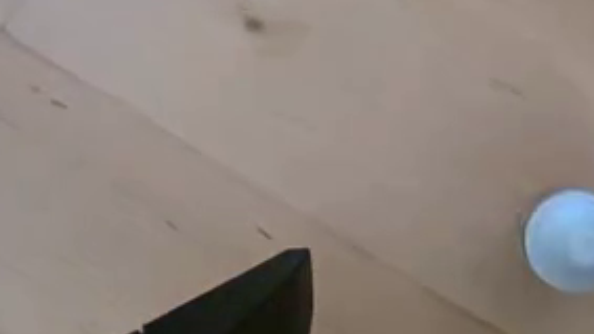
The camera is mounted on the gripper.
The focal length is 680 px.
The offset in depth of the spot at pixel [301, 93] relative to the spot at pixel [297, 301] is 6.0 cm.
The offset in depth of the spot at pixel [17, 213] relative to the spot at pixel [483, 240] is 2.8 cm.
Checking the spot at pixel [519, 173] against the spot at pixel [236, 288], the farther from the camera turns out to be the spot at pixel [519, 173].
